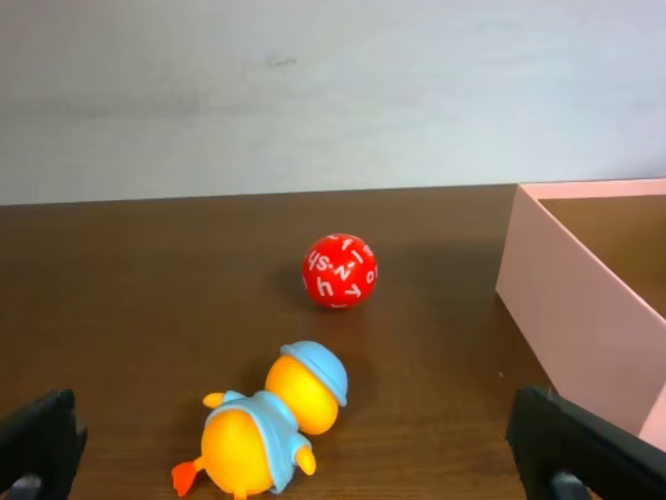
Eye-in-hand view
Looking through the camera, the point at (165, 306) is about 0.412 metres away.
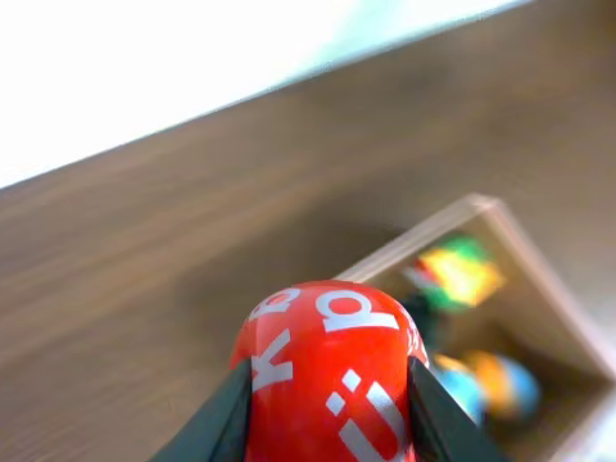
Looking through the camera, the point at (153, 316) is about 0.373 metres away.
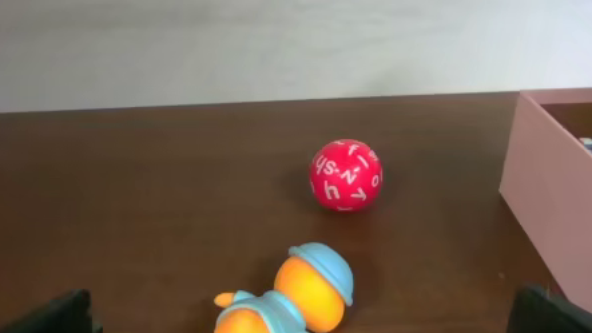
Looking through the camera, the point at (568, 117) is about 0.359 metres away.
